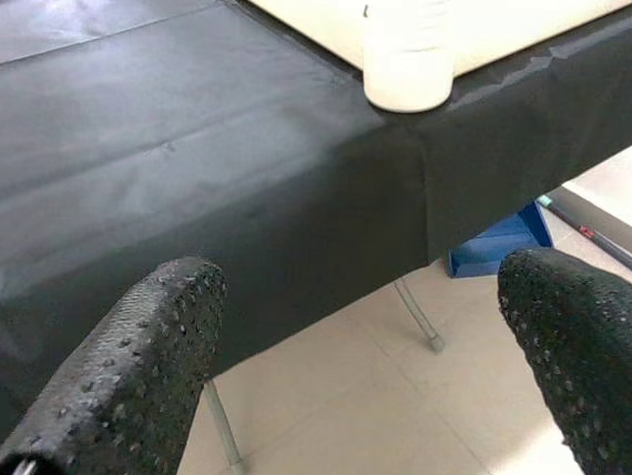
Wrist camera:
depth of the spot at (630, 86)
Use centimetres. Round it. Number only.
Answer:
34
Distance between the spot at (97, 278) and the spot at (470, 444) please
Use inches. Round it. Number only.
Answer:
32
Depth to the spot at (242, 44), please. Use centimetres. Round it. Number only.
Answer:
36
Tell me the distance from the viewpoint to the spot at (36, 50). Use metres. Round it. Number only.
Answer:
0.38
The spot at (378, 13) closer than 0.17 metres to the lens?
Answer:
No
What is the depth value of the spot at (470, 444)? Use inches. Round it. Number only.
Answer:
32
